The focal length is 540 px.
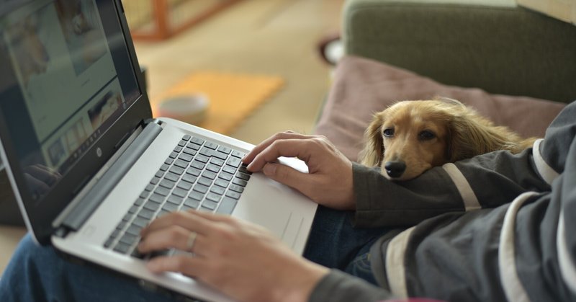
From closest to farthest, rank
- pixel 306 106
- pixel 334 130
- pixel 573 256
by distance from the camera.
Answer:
pixel 573 256, pixel 334 130, pixel 306 106

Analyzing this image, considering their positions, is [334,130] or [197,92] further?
[197,92]

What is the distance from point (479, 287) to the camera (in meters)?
0.69

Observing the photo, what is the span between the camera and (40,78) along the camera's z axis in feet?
2.39

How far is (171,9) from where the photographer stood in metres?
3.74

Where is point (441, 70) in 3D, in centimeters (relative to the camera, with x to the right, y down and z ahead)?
(44, -23, 157)

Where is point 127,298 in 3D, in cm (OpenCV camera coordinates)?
(-22, 20, 72)

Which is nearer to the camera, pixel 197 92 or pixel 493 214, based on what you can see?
pixel 493 214

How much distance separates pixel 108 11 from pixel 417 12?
2.99 feet

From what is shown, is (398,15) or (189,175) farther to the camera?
(398,15)

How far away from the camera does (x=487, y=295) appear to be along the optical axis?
2.20ft

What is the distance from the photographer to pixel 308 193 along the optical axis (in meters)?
0.89

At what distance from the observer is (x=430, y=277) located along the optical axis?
0.72 metres

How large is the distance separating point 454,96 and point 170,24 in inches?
105

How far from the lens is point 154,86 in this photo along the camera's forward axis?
294cm

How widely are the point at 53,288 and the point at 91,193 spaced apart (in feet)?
0.45

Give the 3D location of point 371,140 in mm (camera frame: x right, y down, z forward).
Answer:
(194, -25, 1259)

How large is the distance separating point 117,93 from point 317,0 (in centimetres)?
393

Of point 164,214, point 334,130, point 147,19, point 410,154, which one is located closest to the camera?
point 164,214

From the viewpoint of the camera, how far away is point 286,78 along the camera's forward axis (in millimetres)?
3029

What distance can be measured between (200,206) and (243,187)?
93 millimetres

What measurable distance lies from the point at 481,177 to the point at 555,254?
0.24 m

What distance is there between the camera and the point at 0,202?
3.50ft
